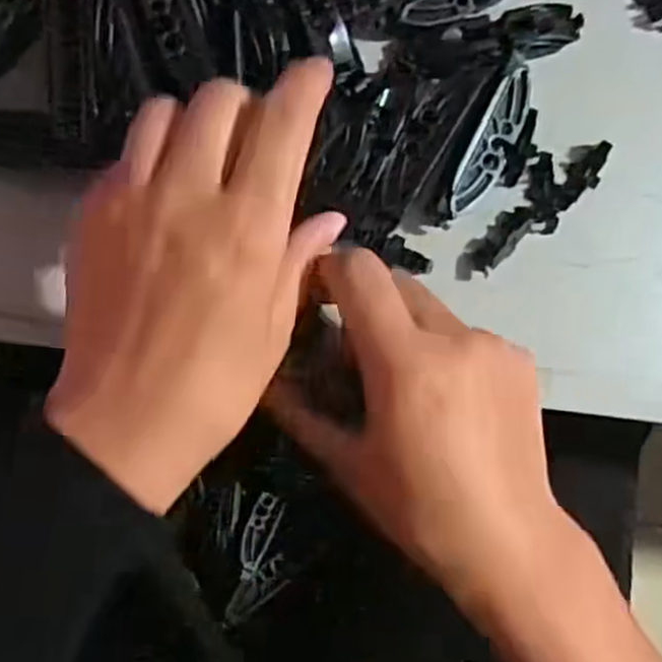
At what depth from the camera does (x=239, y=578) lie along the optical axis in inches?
19.99

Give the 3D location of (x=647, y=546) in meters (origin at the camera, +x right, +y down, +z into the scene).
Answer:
(0.375, 0.258, 0.959)

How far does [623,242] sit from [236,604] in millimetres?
322

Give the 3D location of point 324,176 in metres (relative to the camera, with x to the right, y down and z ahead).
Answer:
(-0.003, -0.062, 0.317)

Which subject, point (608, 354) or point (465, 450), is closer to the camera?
point (465, 450)

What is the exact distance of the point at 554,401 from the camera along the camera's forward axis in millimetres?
345

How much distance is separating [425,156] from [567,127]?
0.234ft

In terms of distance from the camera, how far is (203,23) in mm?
300

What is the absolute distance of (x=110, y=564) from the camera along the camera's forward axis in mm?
492

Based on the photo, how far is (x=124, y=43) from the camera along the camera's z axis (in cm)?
29.6

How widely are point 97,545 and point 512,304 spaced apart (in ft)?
1.009

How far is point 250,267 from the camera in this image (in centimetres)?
23.7

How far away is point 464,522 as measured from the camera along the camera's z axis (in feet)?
0.842

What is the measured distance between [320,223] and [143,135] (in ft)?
0.235

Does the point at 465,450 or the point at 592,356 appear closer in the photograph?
the point at 465,450

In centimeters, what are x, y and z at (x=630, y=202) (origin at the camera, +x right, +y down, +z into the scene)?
(13.2, -5.7, 35.6)

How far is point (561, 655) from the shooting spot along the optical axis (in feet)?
0.864

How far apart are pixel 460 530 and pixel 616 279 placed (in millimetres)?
155

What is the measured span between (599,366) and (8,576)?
1.165ft

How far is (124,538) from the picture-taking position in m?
0.499
